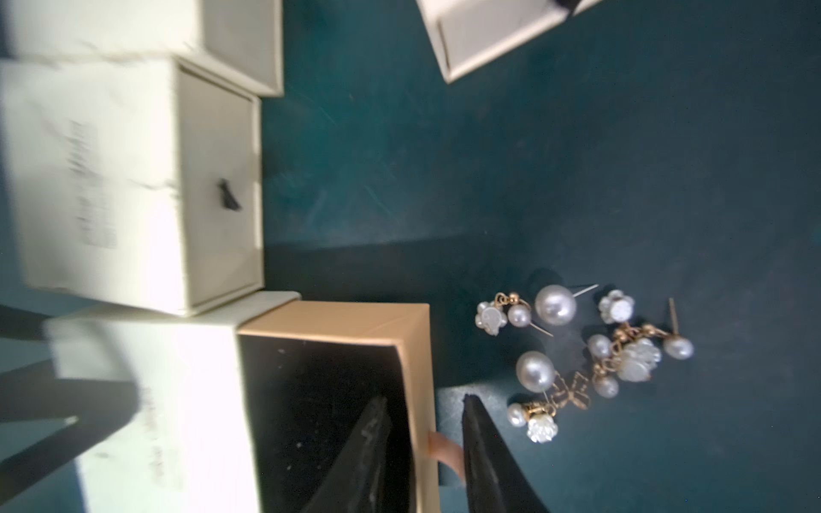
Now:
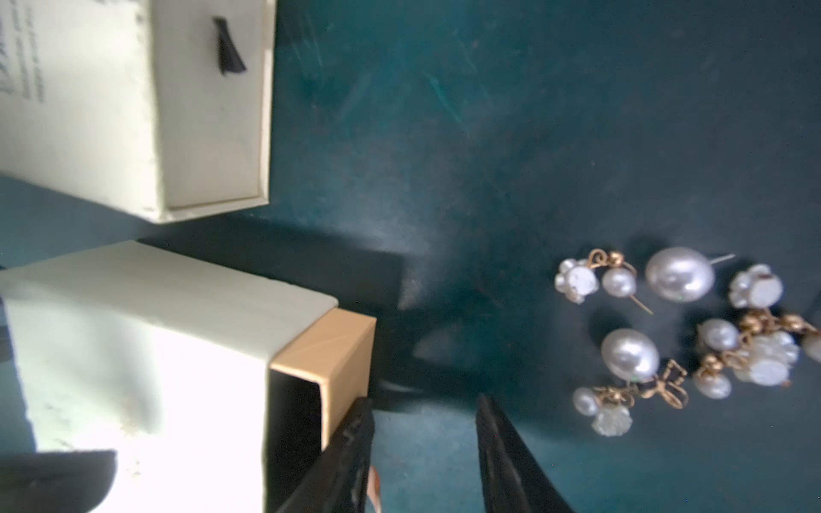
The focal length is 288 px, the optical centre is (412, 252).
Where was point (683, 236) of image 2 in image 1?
[559, 276]
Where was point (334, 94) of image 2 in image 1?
[304, 205]
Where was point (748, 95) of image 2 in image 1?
[576, 178]
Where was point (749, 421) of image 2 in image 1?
[646, 414]
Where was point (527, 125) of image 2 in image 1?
[436, 212]
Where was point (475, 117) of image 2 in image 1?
[400, 211]
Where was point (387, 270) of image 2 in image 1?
hidden
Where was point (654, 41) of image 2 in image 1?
[507, 151]
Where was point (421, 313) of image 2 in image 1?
hidden
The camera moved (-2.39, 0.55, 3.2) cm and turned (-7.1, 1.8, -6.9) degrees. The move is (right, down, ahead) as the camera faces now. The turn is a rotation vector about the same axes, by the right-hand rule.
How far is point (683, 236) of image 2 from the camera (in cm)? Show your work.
Match in image 1: (559, 276)
Lens distortion: small
With the camera's turn undone = (559, 276) rotated by (7.1, -1.8, 6.9) degrees = (545, 257)
Parallax in x = 545 - 683 = -138 px
Pixels from centre = 545 - 412 = 133 px
Depth = (focal length · move right - pixels from centre · move ahead) / parallax = (288 · (-2.39) - 133 · 3.2) / (-138) = (-688.32 - 425.6) / (-138) = -1113.92 / (-138) = 8.1 cm
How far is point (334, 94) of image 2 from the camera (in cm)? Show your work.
Match in image 1: (304, 205)
Lens distortion: small, but non-square pixels can throw off triangulation
Depth by eye ≈ 9.0 cm
